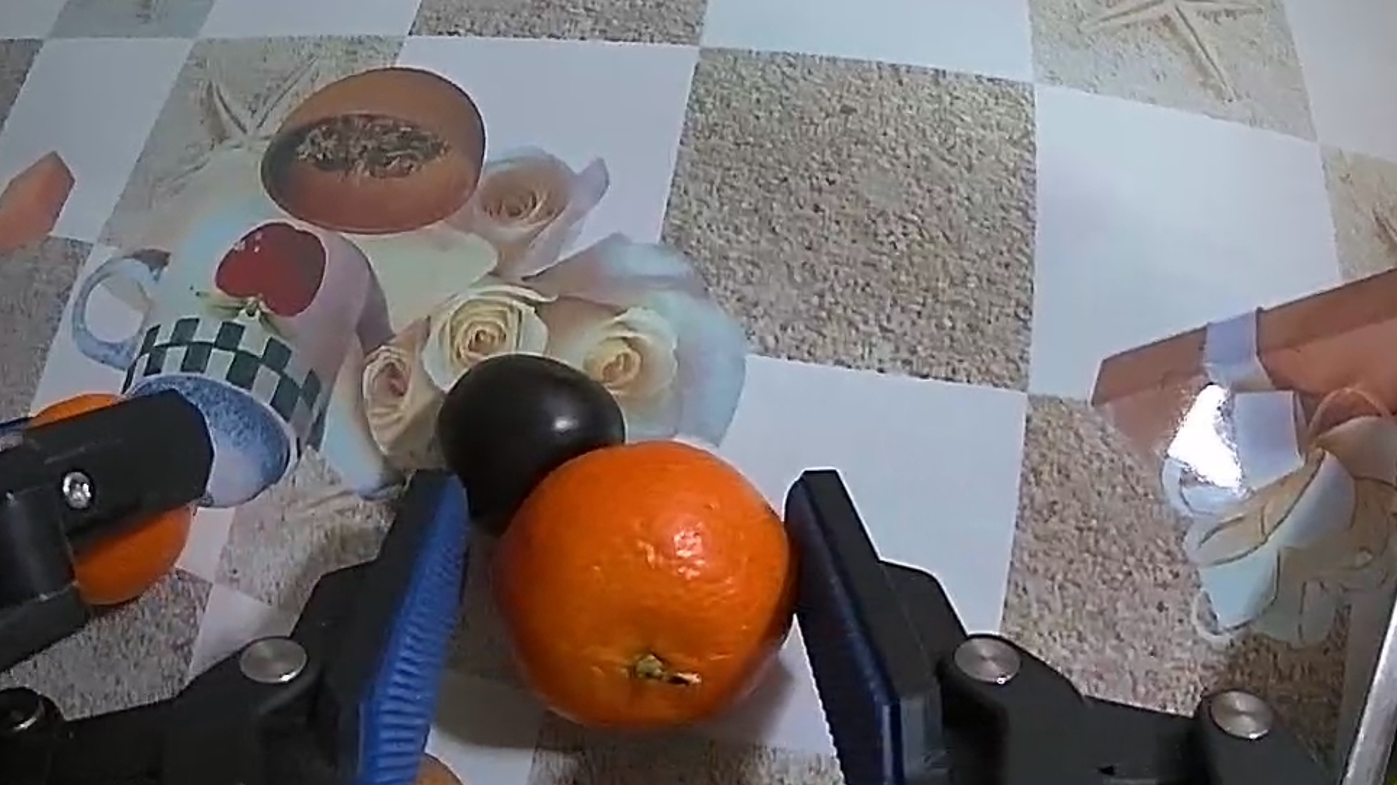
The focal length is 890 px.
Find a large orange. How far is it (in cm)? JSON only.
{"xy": [641, 574], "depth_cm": 10.0}
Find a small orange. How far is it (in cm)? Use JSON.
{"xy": [126, 561], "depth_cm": 12.5}
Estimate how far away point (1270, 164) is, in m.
0.140
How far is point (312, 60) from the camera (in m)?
0.196
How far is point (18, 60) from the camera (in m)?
0.226
